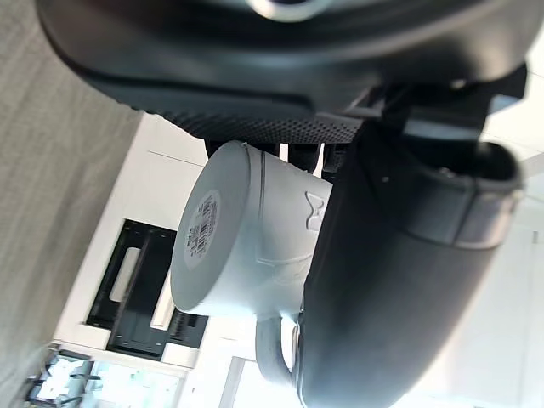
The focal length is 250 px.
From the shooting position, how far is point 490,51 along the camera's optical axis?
0.132 feet

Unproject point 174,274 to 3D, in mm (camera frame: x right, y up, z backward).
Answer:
(-48, -25, -110)

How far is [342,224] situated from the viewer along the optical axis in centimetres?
5.5

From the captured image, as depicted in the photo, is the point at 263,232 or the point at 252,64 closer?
the point at 252,64

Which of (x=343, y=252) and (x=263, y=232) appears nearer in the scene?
(x=343, y=252)

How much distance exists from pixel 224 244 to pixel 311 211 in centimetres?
3.3

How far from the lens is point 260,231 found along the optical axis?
0.263 feet

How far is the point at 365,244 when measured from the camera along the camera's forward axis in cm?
5.2

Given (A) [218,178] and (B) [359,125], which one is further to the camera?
(A) [218,178]

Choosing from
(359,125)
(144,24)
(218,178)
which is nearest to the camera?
(144,24)

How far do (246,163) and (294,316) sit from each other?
5.8 centimetres

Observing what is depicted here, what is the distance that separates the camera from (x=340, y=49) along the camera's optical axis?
40 millimetres

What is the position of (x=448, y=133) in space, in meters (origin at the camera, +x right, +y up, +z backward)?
(0.029, 0.015, -0.046)

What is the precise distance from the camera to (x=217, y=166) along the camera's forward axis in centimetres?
10.3

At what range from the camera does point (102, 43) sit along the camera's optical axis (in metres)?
0.04

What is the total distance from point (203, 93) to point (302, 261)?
5.9cm

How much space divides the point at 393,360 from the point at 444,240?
0.03 m

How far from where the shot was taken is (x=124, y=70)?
0.05m

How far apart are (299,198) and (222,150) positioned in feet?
0.13

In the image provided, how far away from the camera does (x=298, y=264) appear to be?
86 millimetres

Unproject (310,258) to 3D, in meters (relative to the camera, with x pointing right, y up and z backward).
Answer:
(0.009, -0.014, -0.084)

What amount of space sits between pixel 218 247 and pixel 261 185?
0.03 m

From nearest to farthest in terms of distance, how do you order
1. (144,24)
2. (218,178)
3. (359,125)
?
(144,24), (359,125), (218,178)
